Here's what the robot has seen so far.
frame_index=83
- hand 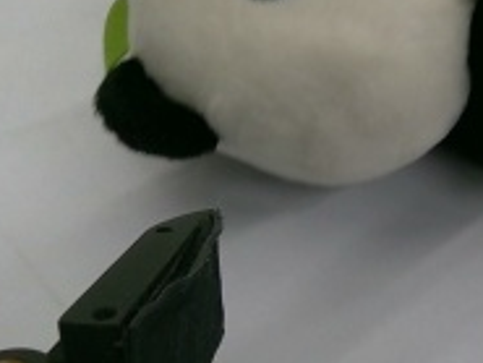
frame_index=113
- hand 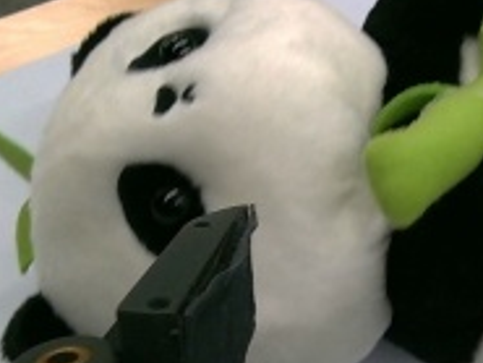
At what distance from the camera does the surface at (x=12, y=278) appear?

~0.244 m

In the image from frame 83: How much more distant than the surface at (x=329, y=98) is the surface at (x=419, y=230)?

~0.046 m

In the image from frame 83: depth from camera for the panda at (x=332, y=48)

~0.153 m

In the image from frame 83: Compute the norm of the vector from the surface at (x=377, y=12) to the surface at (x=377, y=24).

~0.003 m

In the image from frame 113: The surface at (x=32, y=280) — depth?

~0.243 m

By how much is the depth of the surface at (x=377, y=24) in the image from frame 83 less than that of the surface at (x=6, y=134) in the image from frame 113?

0.141 m

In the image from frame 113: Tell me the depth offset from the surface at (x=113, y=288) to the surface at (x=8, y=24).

~0.207 m

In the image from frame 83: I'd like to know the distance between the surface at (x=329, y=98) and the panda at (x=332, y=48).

~0.014 m

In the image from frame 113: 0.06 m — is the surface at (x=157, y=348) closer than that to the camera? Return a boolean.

false

